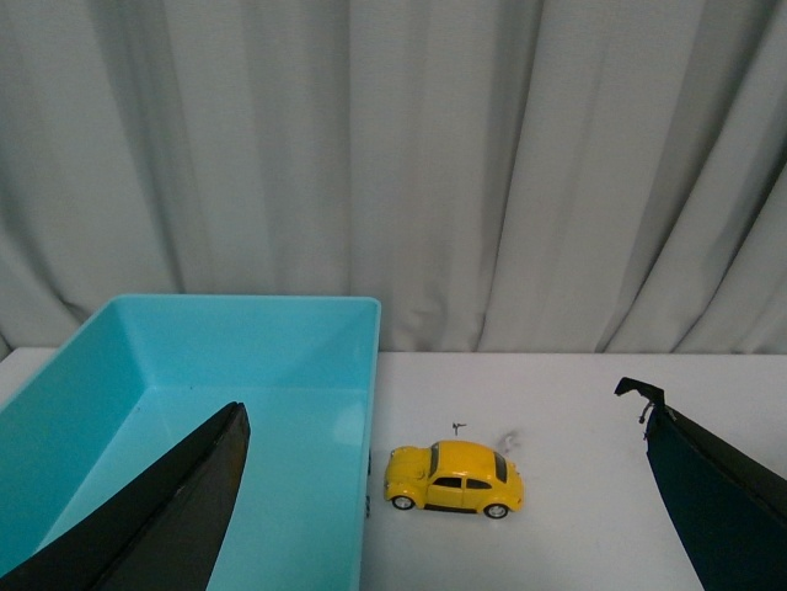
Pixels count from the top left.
The teal box at (156, 362) won't move. To reach it, does the toy go up or down in the image?
up
Relative to the toy, is the teal box at (156, 362) on the left or the right in the image?
left
do the fingertips overshoot the teal box at (156, 362) when the gripper goes 10 centimetres forward? Return a boolean.
false
